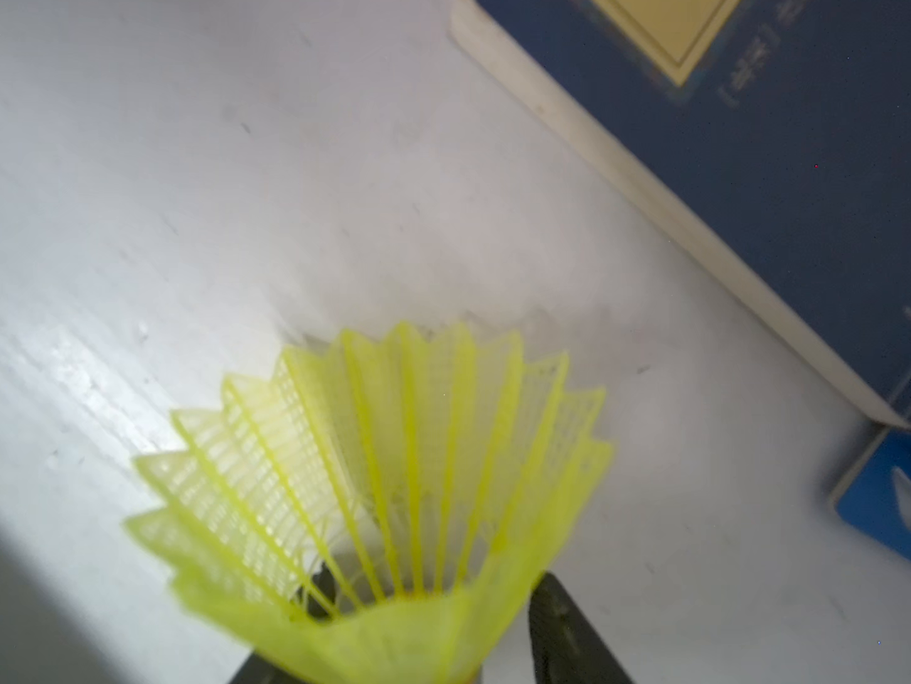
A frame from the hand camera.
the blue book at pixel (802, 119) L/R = right
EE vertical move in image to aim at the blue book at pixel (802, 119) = up
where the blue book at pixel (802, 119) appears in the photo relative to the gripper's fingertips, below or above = above
